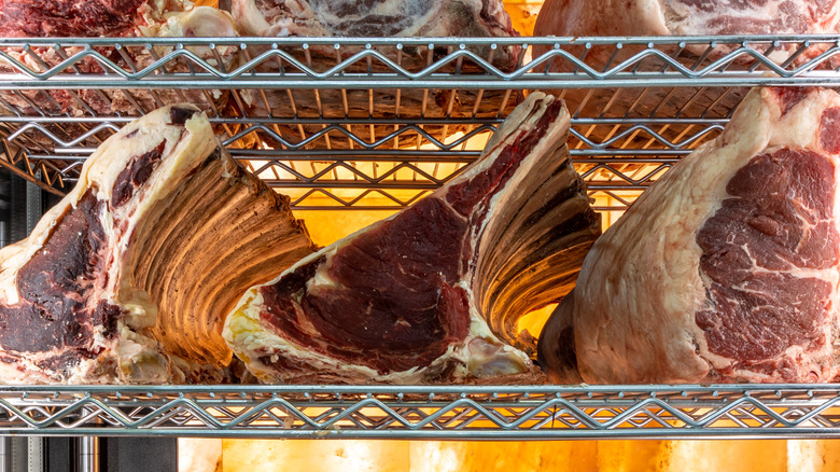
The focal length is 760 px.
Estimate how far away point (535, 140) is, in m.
0.577
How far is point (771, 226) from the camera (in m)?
0.532
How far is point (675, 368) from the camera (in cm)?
55.1
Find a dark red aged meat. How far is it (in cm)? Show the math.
Position in the image: (434, 274)
Opposite edges: (260, 377), (583, 186)
Size in the image = sqrt((583 - 260)**2 + (377 - 186)**2) = 375 px
Physical size ~ 28.0 cm
Distance = focal length * physical size / size in the image = 760 * 28.0 / 375 = 56.7 cm
